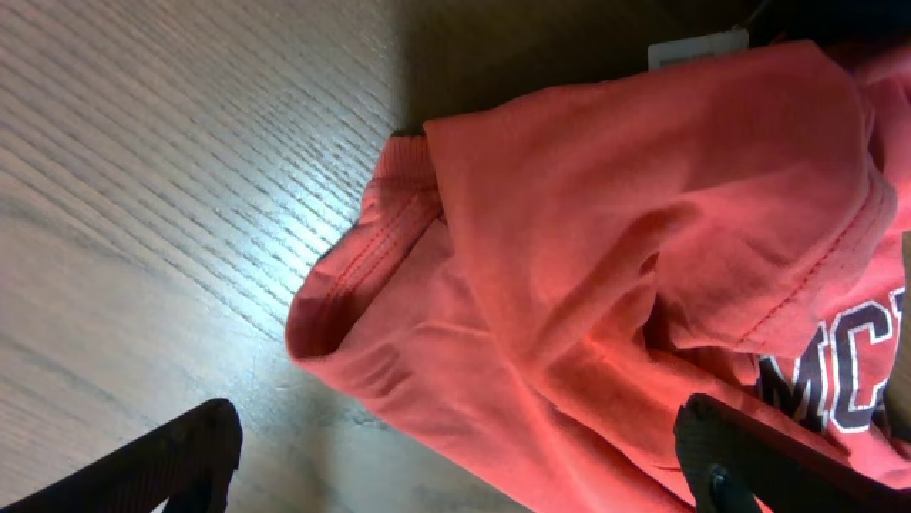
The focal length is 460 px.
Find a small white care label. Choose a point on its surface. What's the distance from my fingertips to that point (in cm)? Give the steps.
Where the fingertips would meet: at (454, 421), depth ≈ 9.5 cm
Small white care label: at (685, 50), depth ≈ 14.5 cm
Ahead = object depth − fingertip depth = 14.5 − 9.5 = 5.0 cm
Right of the fingertips ≈ 7.3 cm
Down from the fingertips ≈ -9.9 cm
Straight-line distance = √(ahead² + right² + down²) = √(5.0² + 7.3² + (-9.9)²) = 13.3 cm
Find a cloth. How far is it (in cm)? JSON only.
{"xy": [618, 251], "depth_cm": 13.3}
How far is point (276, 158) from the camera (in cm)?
15.9
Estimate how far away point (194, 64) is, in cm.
14.7
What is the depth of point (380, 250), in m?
0.159
